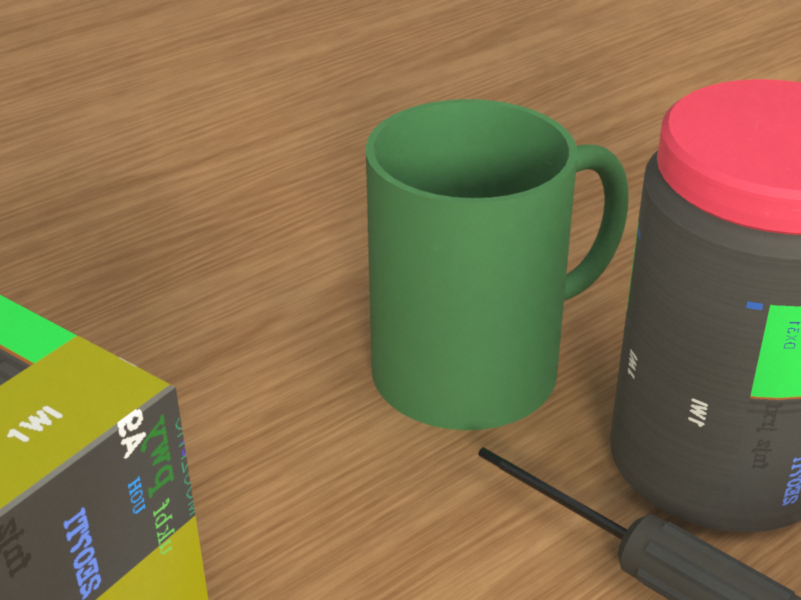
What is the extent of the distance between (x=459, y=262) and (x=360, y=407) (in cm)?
8.8

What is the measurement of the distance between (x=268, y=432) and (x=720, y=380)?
178mm

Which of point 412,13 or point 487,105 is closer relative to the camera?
point 487,105

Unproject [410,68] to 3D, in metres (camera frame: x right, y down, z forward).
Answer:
(0.006, -0.141, 0.731)

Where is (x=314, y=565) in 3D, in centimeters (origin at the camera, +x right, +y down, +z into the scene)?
(-3.0, 9.1, 41.5)

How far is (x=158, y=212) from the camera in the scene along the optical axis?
1.969 ft

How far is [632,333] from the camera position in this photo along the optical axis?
0.411 m

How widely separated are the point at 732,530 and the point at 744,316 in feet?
0.300

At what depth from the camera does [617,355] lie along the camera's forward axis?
0.507 metres

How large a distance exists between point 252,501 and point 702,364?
0.554ft

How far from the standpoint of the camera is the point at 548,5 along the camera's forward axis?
808 millimetres

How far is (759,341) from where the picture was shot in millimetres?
370

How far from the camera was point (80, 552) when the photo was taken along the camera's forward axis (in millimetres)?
237

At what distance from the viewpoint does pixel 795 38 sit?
76.3 centimetres

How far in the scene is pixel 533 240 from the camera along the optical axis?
425 millimetres

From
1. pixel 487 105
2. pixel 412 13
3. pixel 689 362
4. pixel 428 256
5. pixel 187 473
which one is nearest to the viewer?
pixel 187 473

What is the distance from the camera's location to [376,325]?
1.540 ft

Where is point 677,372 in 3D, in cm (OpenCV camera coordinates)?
(9.0, 2.4, 39.2)

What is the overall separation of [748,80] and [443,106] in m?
0.120

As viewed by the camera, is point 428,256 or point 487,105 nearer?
point 428,256

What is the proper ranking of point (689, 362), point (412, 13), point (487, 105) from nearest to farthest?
point (689, 362) < point (487, 105) < point (412, 13)

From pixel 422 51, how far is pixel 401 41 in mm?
19

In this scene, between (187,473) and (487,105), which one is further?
(487,105)
